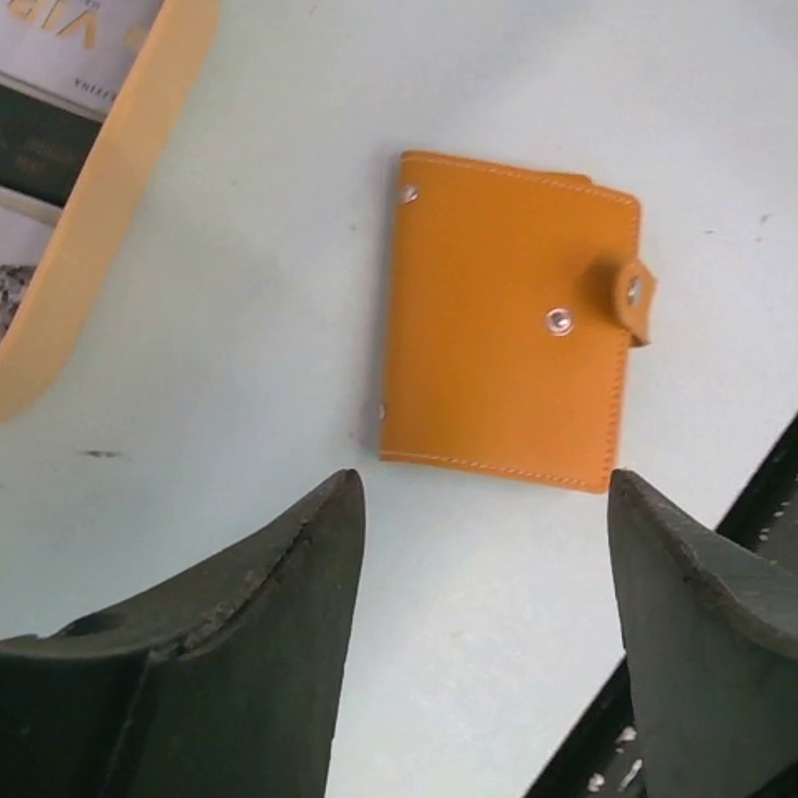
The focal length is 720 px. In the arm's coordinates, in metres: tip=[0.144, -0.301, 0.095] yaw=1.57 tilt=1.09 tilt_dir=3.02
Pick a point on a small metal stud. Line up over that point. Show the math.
Small metal stud: at (559, 316)
Spot straight below the gripper: (429, 507)
Error right in the picture ≈ 0.039 m
Error up in the picture ≈ 0.060 m
Picture right, in the arm's axes = (cos(yaw), sin(yaw)) = (cos(1.57), sin(1.57)) = (0.001, 1.000)
Picture up, in the arm's axes = (-sin(yaw), cos(yaw)) = (-1.000, 0.001)
Move = error right · picture right + error up · picture up = 0.039 · (0.001, 1.000) + 0.060 · (-1.000, 0.001) = (-0.060, 0.039) m
Target = tip + move = (0.144, -0.301) + (-0.060, 0.039) = (0.084, -0.262) m
Distance to move = √((-0.060)² + 0.039²) = 0.072 m
Already lined up (within 0.02 m)? 0.072 ≥ 0.02, so no
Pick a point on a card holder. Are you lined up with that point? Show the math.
Card holder: at (521, 275)
Spot straight below the gripper: (429, 507)
Error right in the picture ≈ 0.026 m
Error up in the picture ≈ 0.074 m
Picture right, in the arm's axes = (cos(yaw), sin(yaw)) = (cos(1.57), sin(1.57)) = (0.001, 1.000)
Picture up, in the arm's axes = (-sin(yaw), cos(yaw)) = (-1.000, 0.001)
Move = error right · picture right + error up · picture up = 0.026 · (0.001, 1.000) + 0.074 · (-1.000, 0.001) = (-0.074, 0.026) m
Target = tip + move = (0.144, -0.301) + (-0.074, 0.026) = (0.070, -0.275) m
Distance to move = √((-0.074)² + 0.026²) = 0.078 m
Lined up (within 0.02 m)? 0.078 ≥ 0.02, so no
